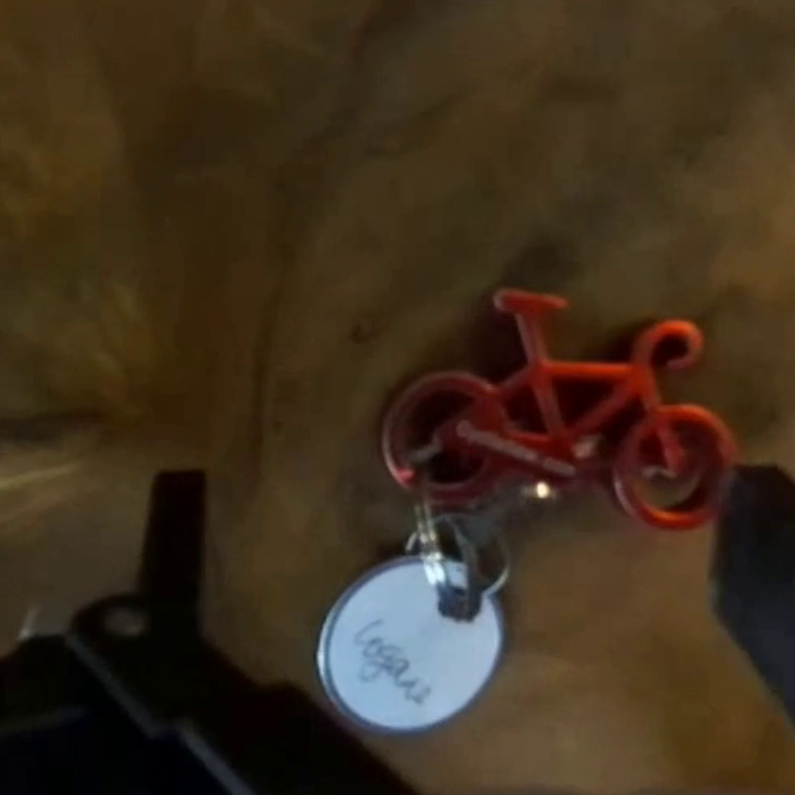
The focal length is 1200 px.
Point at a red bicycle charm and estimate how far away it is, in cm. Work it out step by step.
Pixel: (462, 439)
Edge pixels: (403, 391), (722, 421)
Span in the image = sqrt((722 - 403)^2 + (421 - 391)^2) = 320 px
Real span: about 5.0 cm
Distance = focal length * real span / span in the image = 1200 * 5.0 / 320 = 18.8 cm
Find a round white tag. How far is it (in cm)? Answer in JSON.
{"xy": [409, 661], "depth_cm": 19.6}
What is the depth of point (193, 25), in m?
0.154
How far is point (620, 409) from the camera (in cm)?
18.6
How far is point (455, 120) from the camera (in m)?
0.177
